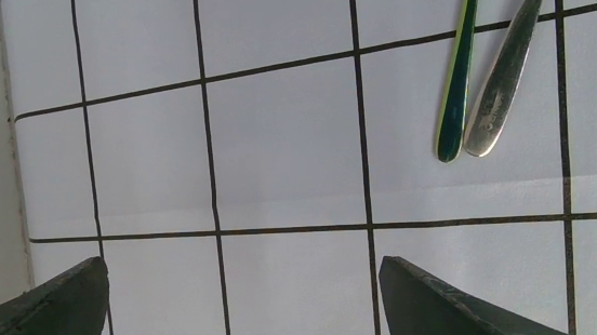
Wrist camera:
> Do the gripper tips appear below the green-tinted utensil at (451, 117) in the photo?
Yes
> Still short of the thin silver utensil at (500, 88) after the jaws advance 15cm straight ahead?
No
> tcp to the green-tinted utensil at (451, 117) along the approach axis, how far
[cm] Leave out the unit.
8.1
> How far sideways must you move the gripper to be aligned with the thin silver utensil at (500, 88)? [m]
right: 0.109
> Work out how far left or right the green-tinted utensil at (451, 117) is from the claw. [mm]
right: 92
